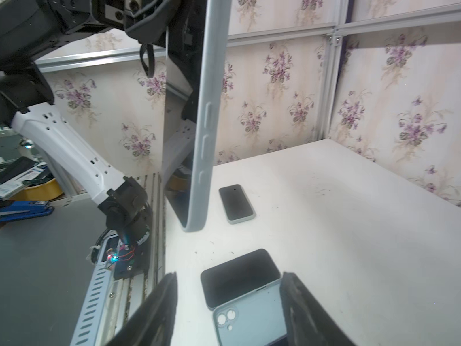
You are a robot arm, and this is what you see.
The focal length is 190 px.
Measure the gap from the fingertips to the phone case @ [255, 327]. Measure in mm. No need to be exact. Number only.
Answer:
287
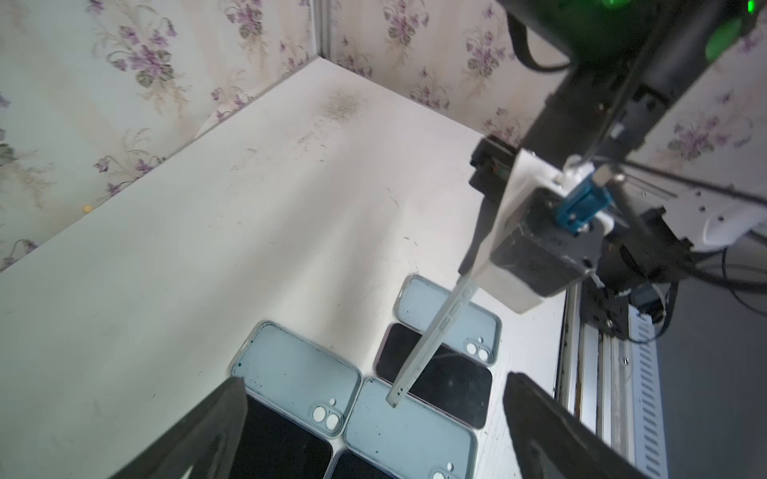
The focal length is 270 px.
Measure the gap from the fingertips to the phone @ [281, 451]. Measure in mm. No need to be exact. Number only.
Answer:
278
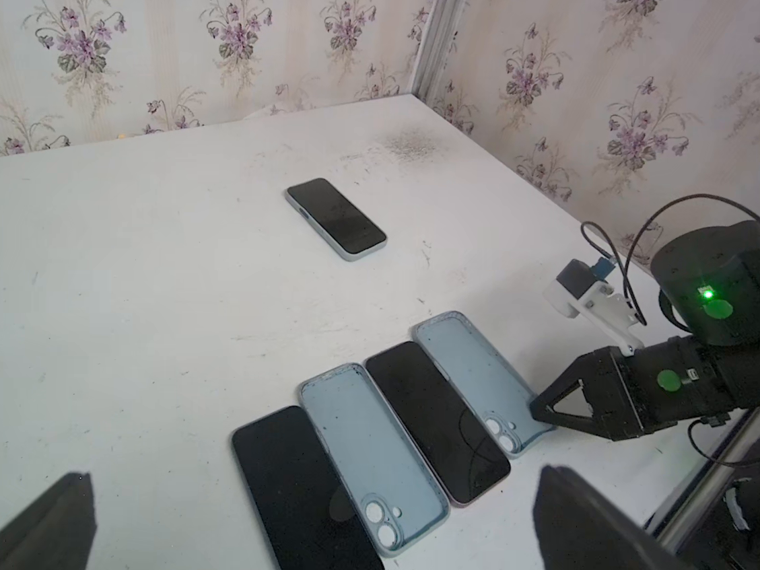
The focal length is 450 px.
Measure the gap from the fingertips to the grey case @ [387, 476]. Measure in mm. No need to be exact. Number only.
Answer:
336
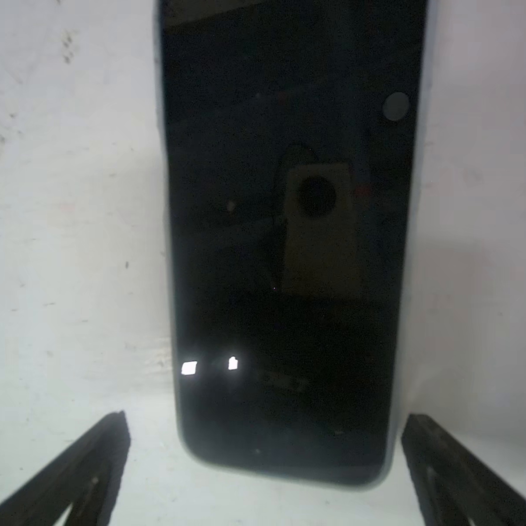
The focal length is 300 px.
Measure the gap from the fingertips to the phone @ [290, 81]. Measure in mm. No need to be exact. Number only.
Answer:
100
